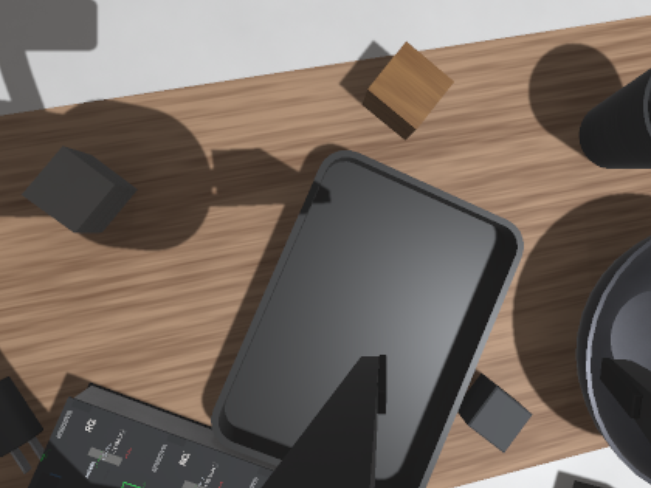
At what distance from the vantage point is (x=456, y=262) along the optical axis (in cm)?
35.5

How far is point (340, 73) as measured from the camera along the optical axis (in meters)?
0.352

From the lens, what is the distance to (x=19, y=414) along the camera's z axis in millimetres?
342

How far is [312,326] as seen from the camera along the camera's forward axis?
355 mm

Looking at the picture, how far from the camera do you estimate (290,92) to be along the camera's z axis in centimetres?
35.2

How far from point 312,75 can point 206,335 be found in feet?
0.663

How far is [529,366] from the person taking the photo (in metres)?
0.362

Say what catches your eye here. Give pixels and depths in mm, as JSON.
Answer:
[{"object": "tray", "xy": [371, 301], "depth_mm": 355}, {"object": "cube", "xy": [406, 92], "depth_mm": 312}, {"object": "book", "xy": [110, 463], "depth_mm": 330}, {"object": "block", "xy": [493, 412], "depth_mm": 328}]

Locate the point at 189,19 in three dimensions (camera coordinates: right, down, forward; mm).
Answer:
(-95, -160, 350)

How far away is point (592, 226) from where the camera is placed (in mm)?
358

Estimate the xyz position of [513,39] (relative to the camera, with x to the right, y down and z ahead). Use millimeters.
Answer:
(144, -156, 352)

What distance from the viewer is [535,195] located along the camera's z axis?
0.357 m
